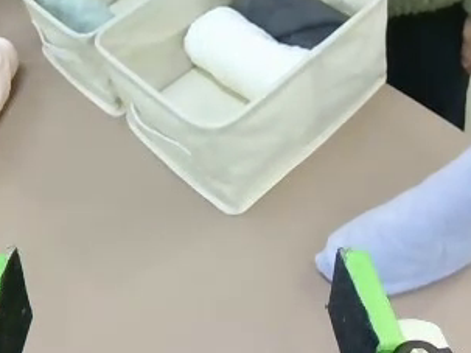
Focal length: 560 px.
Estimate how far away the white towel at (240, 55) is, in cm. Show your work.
True size ≈ 8.5 cm
Edges: (224, 86), (256, 26)
Size in the image = √((256 - 224)² + (86 - 26)²) = 68 px
Depth = focal length × true size / size in the image = 560 × 8.5 / 68 = 70.0 cm
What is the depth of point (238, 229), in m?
0.602
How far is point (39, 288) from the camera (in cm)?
61.1
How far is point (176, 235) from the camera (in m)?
0.616
